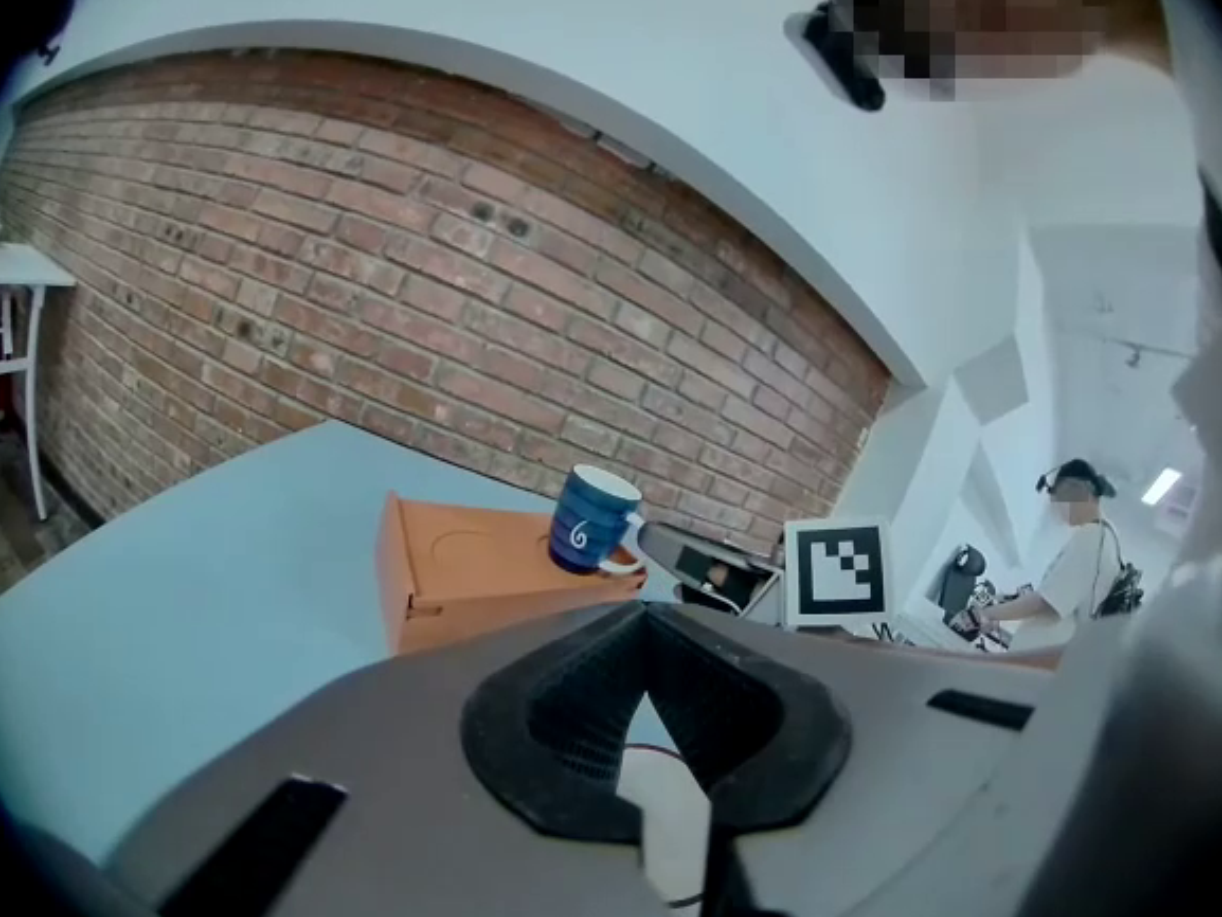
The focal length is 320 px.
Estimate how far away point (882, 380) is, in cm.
82.6
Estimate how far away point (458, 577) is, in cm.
20.9
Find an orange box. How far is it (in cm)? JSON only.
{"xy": [458, 572], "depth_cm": 21.3}
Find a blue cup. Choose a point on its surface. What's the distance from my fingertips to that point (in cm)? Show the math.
Where the fingertips would meet: pixel (656, 598), depth: about 11.0 cm
Blue cup: pixel (596, 507), depth: about 27.2 cm
Forward = object depth - fingertip depth = 27.2 - 11.0 = 16.2 cm
Right of the fingertips: about -4.1 cm
Down from the fingertips: about -0.6 cm
Straight-line distance = sqrt(forward^2 + right^2 + down^2) = sqrt(16.2^2 + (-4.1)^2 + (-0.6)^2) = 16.7 cm
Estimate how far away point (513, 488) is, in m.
0.590
